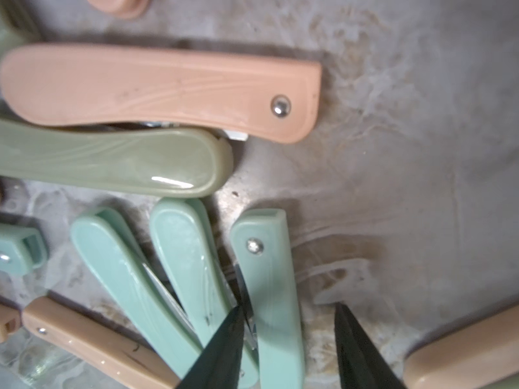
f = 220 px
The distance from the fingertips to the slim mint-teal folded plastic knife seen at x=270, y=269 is 2.8 centimeters.
